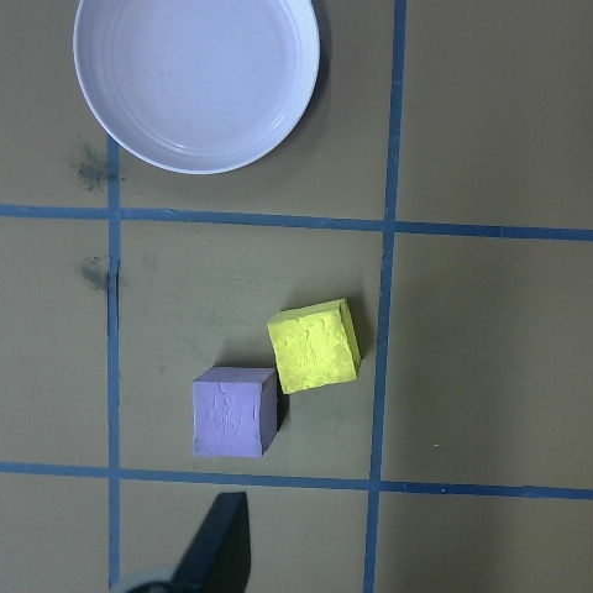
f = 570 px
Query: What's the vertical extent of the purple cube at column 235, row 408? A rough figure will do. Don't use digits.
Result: Six centimetres.
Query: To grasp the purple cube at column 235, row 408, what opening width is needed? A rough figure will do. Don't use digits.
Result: Seven centimetres.
